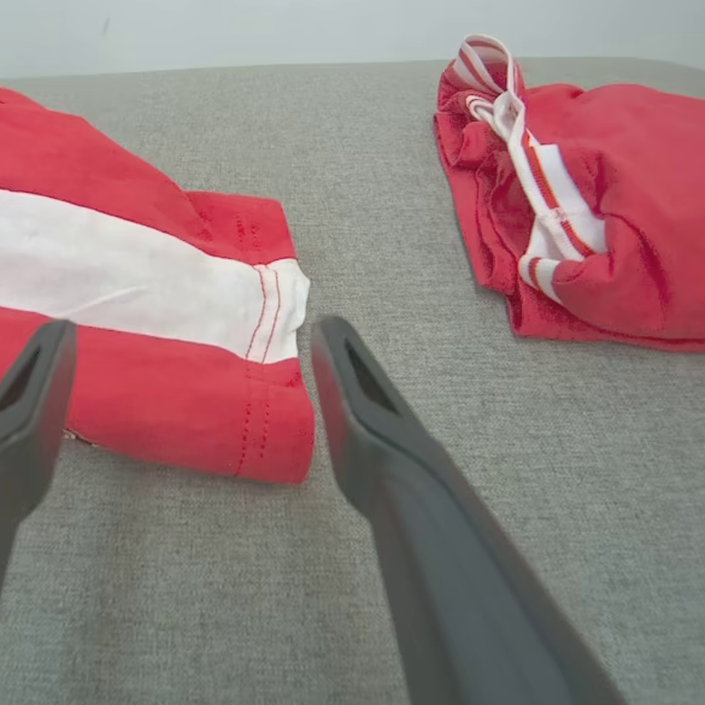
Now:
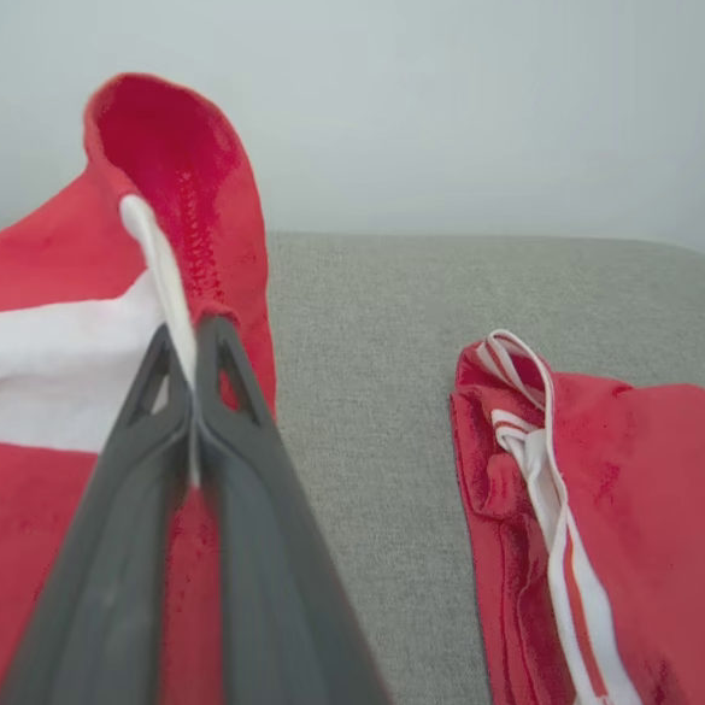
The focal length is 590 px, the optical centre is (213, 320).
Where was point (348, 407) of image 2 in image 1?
[345, 129]
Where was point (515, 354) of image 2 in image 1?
[486, 57]
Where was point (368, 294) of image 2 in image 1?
[361, 78]
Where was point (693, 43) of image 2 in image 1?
out of view
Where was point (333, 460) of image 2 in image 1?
[333, 155]
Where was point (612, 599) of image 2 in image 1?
[562, 147]
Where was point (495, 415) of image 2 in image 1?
[469, 99]
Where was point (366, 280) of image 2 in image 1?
[360, 72]
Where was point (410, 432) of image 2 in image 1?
[399, 139]
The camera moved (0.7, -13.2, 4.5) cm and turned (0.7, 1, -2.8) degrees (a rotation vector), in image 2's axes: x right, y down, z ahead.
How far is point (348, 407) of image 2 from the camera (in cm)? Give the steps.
In image 1: (345, 129)
Lens distortion: small
Corrected for the turn = (345, 129) rotated by (-0.7, -1, 2.8) degrees = (343, 144)
Shift in y = 144 - 407 = -263 px
Pixels from centre = 144 - 320 = -176 px
Depth = (focal length * move down - pixels from centre * move ahead) / shift = (590 * (-13.2) - (-176) * 4.5) / (-263) = (-7788 - (-792)) / (-263) = -6996 / (-263) = 26.6 cm
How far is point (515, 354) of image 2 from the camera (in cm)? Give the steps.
In image 1: (486, 57)
Lens distortion: small
Corrected for the turn = (486, 57) rotated by (-0.7, -1, 2.8) degrees = (484, 81)
Shift in y = 81 - 354 = -273 px
Pixels from centre = 81 - 320 = -239 px
Depth = (focal length * move down - pixels from centre * move ahead) / shift = (590 * (-13.2) - (-239) * 4.5) / (-273) = (-7788 - (-1075.5)) / (-273) = -6712.5 / (-273) = 24.6 cm
